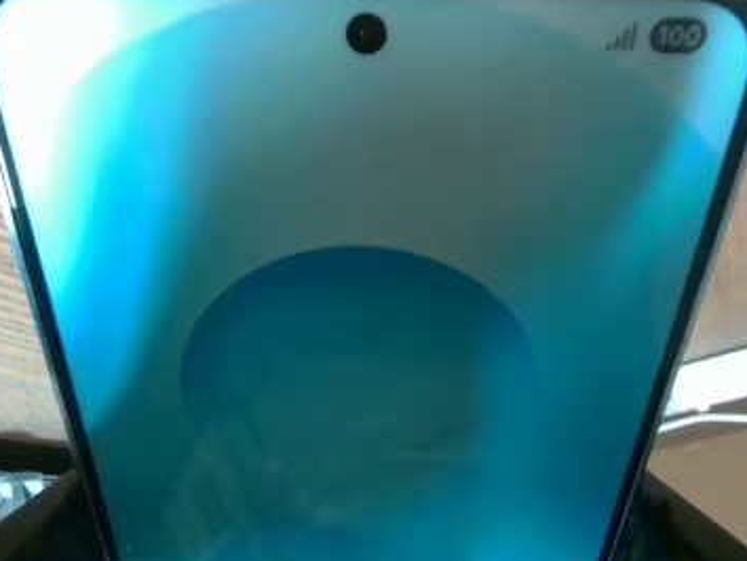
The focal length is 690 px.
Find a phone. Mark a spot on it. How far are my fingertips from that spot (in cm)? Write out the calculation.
Where the fingertips would meet: at (357, 505), depth ≈ 9.5 cm
Phone: at (366, 169), depth ≈ 6.7 cm
Forward = object depth - fingertip depth = 6.7 - 9.5 = -2.8 cm
Right of the fingertips ≈ 0.1 cm
Down from the fingertips ≈ -4.3 cm
Straight-line distance = √(forward² + right² + down²) = √((-2.8)² + 0.1² + (-4.3)²) = 5.1 cm
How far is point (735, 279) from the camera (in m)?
0.35
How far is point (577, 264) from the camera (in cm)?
7.1
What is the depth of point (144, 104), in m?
0.06
